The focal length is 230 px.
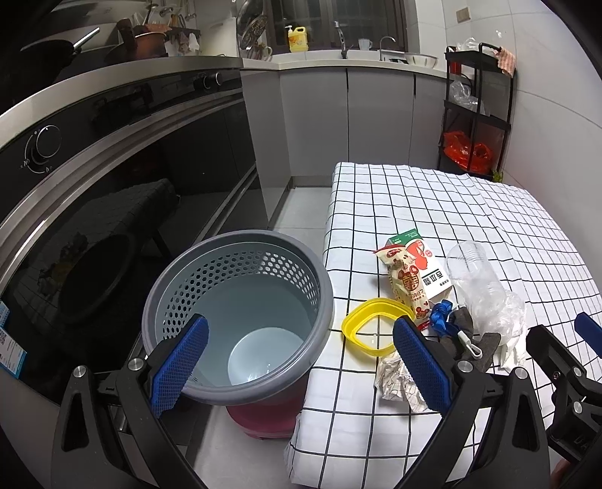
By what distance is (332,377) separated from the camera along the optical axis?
0.212 m

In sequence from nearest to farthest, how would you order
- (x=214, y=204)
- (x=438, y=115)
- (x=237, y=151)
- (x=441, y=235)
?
(x=441, y=235) → (x=214, y=204) → (x=237, y=151) → (x=438, y=115)

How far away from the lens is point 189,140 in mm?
422

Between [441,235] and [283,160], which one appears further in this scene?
[283,160]

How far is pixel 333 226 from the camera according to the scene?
0.396m

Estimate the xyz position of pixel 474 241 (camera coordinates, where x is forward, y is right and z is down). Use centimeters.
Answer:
(33.6, 31.5, -2.0)

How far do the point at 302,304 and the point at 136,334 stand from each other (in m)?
0.307

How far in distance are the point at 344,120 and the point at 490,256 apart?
1.045 m

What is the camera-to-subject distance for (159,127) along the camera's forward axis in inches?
12.83

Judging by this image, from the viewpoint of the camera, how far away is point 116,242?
0.277 meters

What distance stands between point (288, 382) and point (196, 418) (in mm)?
509

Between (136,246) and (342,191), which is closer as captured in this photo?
(136,246)

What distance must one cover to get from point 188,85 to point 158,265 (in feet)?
1.291

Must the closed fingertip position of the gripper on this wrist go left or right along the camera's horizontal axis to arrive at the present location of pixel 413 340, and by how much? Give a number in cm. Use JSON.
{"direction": "right", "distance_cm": 4.9}

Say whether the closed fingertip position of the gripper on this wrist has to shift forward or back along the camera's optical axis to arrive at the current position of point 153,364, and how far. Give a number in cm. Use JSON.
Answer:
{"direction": "back", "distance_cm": 6.6}

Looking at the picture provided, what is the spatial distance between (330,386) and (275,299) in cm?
25.1

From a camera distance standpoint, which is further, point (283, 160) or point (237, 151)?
point (283, 160)

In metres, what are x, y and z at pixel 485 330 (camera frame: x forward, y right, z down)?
(0.195, 0.215, 0.092)

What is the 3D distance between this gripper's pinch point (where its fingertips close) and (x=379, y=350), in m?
0.129

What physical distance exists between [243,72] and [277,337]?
818mm

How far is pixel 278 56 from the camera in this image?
124.2 centimetres

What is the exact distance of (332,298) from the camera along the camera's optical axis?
0.266m

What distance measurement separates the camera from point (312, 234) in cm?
106.9

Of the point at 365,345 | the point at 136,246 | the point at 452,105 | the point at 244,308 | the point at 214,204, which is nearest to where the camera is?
the point at 365,345

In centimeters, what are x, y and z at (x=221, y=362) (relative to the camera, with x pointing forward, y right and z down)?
(43.1, -17.0, 23.3)

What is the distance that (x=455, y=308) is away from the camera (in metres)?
0.248

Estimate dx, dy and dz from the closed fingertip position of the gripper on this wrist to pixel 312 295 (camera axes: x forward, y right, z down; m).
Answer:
(0.205, 0.017, 0.029)
